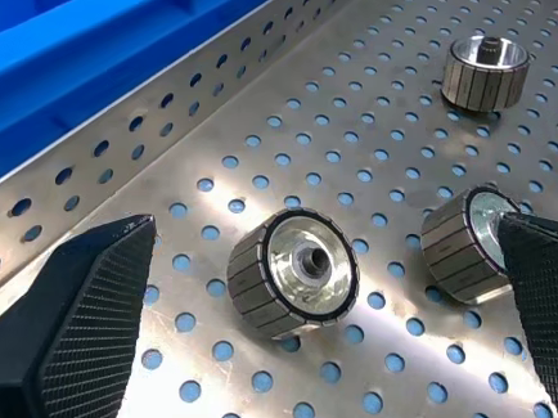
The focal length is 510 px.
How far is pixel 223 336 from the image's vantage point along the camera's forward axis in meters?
0.166

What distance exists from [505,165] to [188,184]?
147 millimetres

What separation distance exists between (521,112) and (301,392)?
0.185m

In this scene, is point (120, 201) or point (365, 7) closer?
point (120, 201)

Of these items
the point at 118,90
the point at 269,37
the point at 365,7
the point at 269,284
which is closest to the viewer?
the point at 269,284

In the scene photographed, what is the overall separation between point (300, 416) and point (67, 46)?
131 millimetres

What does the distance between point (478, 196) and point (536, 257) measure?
3.67 inches

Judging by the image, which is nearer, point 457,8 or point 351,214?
point 351,214

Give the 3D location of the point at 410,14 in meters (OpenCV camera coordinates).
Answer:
(0.077, -0.113, 0.289)

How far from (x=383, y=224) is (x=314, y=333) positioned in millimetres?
57

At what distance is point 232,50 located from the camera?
0.648 feet

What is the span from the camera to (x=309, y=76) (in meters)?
0.243

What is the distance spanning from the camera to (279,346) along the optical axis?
0.168 metres

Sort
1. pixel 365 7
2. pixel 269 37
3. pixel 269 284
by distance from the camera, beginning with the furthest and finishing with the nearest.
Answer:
pixel 365 7 → pixel 269 37 → pixel 269 284

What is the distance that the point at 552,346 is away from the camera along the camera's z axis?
0.086 metres

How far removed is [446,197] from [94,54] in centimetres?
15.0

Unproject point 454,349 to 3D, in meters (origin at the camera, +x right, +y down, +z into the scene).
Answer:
(0.061, 0.048, 0.181)

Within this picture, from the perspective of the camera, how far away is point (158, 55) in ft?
0.605

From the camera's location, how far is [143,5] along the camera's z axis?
15.6 cm

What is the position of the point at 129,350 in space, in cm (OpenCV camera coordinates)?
(-2.5, 2.4, 8.7)

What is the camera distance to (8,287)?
0.534 feet

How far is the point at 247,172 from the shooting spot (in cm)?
20.4

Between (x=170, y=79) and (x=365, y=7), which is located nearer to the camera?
(x=170, y=79)
